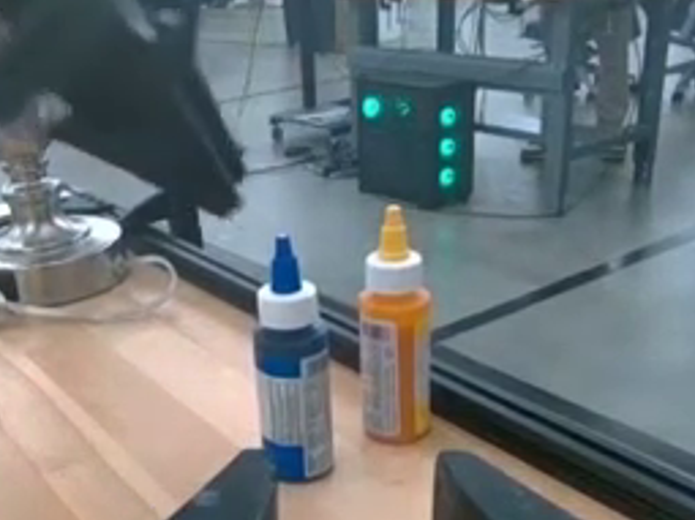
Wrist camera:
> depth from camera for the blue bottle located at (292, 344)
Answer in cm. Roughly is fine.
40 centimeters.
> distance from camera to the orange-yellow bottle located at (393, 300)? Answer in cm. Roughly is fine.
43 centimeters.
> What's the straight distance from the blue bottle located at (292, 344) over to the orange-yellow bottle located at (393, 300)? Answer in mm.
61 millimeters.
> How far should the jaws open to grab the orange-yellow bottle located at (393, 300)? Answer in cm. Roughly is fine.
3 centimeters.
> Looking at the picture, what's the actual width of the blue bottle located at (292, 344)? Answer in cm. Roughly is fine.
3 centimeters.
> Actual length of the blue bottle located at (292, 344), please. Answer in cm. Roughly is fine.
12 centimeters.
